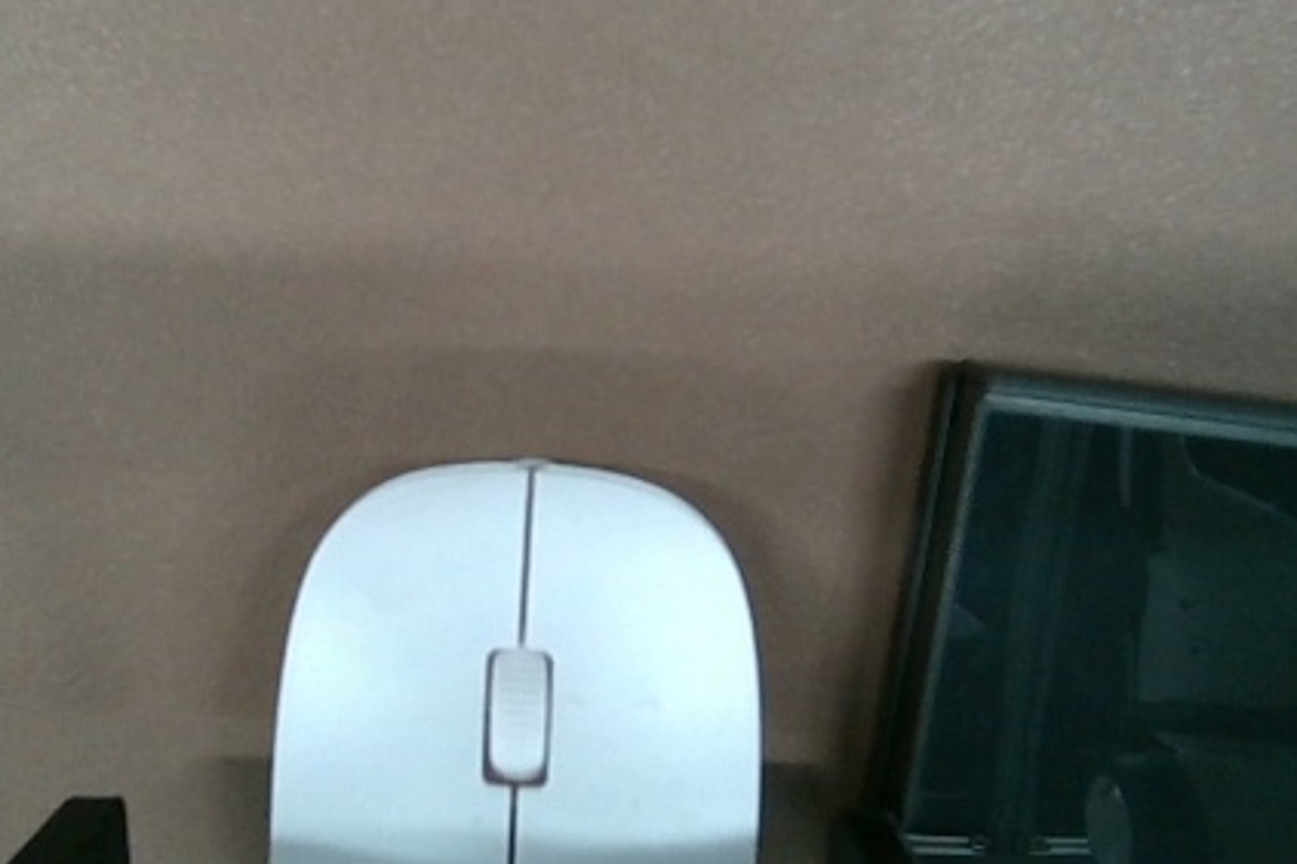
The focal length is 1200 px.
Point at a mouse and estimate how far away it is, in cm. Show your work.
Location: (520, 739)
Edges: (272, 807), (757, 807)
Apparent size = 757 − 272 = 485 px
Actual size ≈ 5.4 cm
Depth = focal length × actual size / apparent size = 1200 × 5.4 / 485 = 13.4 cm
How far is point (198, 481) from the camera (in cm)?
15.0
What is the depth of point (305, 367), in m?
0.147
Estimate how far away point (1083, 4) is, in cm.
13.6
